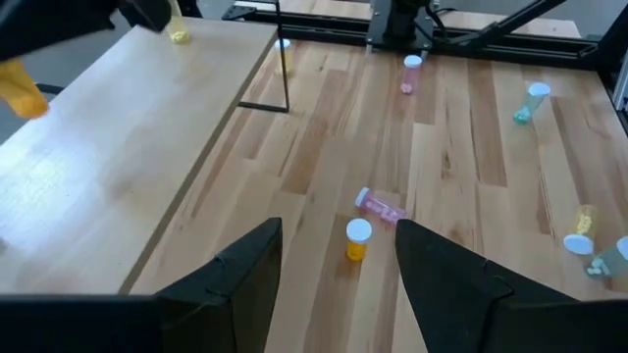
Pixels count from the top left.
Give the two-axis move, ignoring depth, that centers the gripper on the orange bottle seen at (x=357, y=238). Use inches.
1.3 right; 4.6 down
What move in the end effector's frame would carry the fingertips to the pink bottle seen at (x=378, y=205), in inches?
2.7 right; 4.6 down; 11.1 forward
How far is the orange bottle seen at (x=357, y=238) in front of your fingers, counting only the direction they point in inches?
7.7
